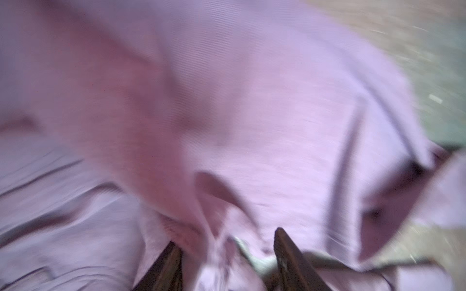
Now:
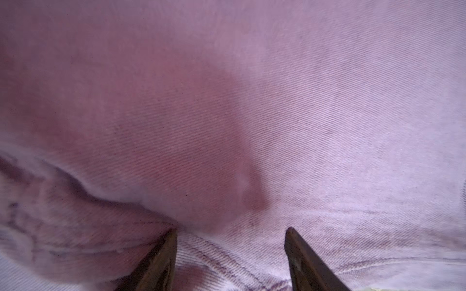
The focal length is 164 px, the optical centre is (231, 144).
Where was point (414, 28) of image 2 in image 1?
[354, 62]
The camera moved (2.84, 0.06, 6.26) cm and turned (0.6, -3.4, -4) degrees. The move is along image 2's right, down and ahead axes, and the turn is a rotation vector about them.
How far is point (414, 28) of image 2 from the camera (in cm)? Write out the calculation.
In image 1: (354, 62)
Lens distortion: small, but non-square pixels can throw off triangulation
Estimated depth: about 11.4 cm
